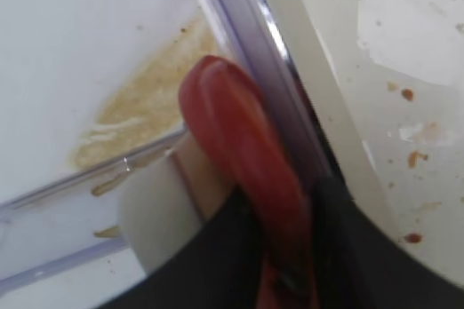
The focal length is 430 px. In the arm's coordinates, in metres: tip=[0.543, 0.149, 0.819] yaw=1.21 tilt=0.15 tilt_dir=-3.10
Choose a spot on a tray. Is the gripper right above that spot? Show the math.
Tray: pixel (293, 84)
Where the gripper would land: (289, 208)
Error right in the image ≈ 0.000 m
Error up in the image ≈ 0.029 m
Image right, in the arm's axes = (cos(yaw), sin(yaw)) = (cos(1.21), sin(1.21)) = (0.353, 0.936)
Image up, in the arm's axes = (-sin(yaw), cos(yaw)) = (-0.936, 0.353)
Move = error right · image right + error up · image up = 0.000 · (0.353, 0.936) + 0.029 · (-0.936, 0.353) = (-0.027, 0.010) m
Goal = tip + move = (0.543, 0.149) + (-0.027, 0.010) = (0.516, 0.159) m
Distance to move = √((-0.027)² + 0.010²) = 0.029 m
Lined up (within 0.02 m)? 0.029 ≥ 0.02, so no
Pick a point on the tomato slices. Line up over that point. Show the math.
Tomato slices: pixel (244, 174)
Where the gripper would land: (289, 208)
Error right in the image ≈ -0.011 m
Error up in the image ≈ 0.015 m
Image right, in the arm's axes = (cos(yaw), sin(yaw)) = (cos(1.21), sin(1.21)) = (0.353, 0.936)
Image up, in the arm's axes = (-sin(yaw), cos(yaw)) = (-0.936, 0.353)
Move = error right · image right + error up · image up = -0.011 · (0.353, 0.936) + 0.015 · (-0.936, 0.353) = (-0.018, -0.005) m
Goal = tip + move = (0.543, 0.149) + (-0.018, -0.005) = (0.525, 0.144) m
Distance to move = √((-0.018)² + (-0.005)²) = 0.019 m
Lined up to begin with (within 0.02 m)? 0.019 < 0.02, so yes
